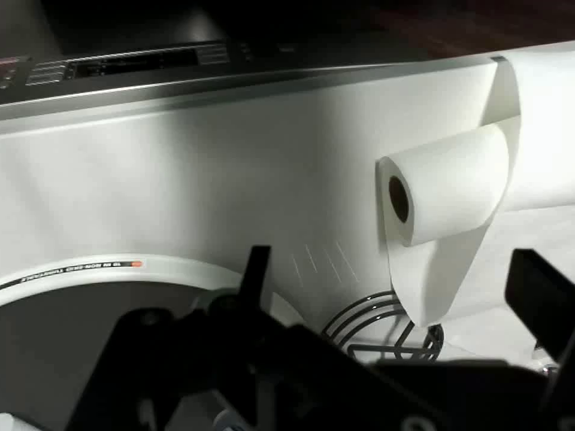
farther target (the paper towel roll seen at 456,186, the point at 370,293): the point at 370,293
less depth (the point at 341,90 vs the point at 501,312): the point at 341,90
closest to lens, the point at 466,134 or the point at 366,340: the point at 466,134
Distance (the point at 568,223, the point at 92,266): 46 cm
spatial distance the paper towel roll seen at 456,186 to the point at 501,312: 33 cm
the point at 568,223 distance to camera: 43 cm
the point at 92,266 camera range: 41 cm
